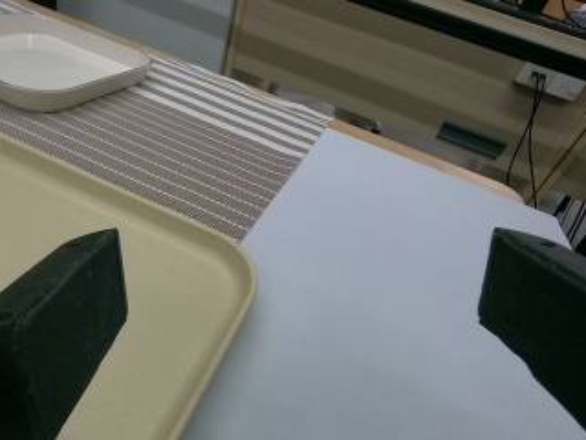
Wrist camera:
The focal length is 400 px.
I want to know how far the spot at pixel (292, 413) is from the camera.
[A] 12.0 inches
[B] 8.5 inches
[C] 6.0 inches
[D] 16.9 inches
[C]
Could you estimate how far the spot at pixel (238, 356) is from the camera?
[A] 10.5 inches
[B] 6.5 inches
[B]
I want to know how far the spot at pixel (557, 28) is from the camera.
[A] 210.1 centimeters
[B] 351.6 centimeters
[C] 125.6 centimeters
[C]
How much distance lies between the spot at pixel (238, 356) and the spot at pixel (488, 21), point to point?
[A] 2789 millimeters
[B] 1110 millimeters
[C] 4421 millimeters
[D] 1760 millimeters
[B]
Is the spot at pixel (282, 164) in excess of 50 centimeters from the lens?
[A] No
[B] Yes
[A]
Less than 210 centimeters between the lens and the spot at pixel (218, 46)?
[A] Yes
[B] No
[A]
